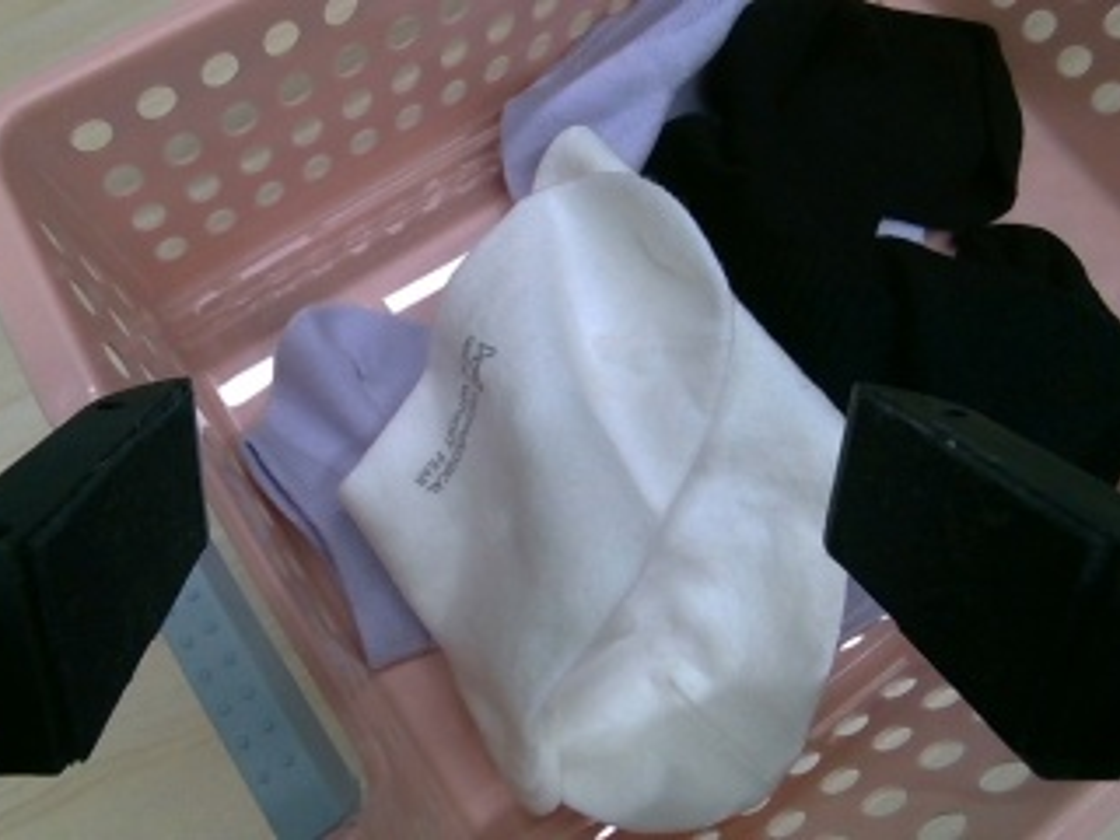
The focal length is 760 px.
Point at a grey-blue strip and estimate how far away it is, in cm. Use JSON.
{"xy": [246, 684], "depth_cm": 11.9}
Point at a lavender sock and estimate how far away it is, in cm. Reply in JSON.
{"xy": [327, 397], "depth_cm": 20.2}
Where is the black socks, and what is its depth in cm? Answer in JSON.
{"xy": [862, 211], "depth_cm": 21.1}
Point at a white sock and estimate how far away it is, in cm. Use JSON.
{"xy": [600, 526], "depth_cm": 15.7}
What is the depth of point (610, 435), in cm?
17.5
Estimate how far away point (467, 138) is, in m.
0.231
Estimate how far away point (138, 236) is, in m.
0.189
